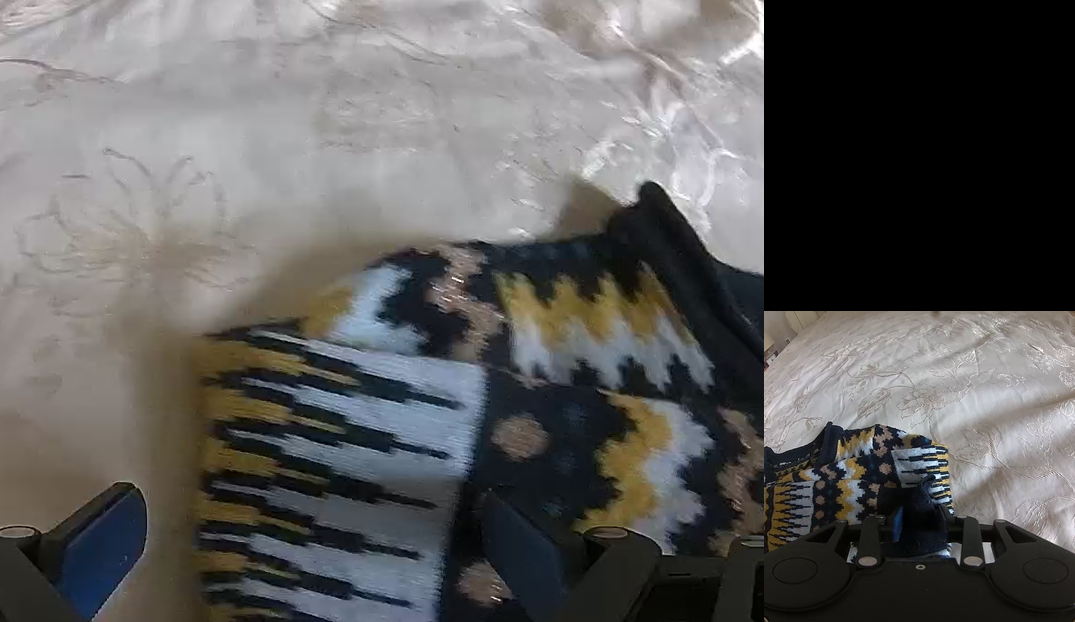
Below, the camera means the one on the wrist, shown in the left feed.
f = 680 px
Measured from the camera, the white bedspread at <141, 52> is 24.1 centimeters away.
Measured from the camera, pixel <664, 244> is 20.2 centimeters away.
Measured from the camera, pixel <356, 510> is 14.3 centimeters away.
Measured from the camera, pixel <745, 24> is 34.3 centimeters away.
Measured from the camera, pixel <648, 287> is 19.8 centimeters away.
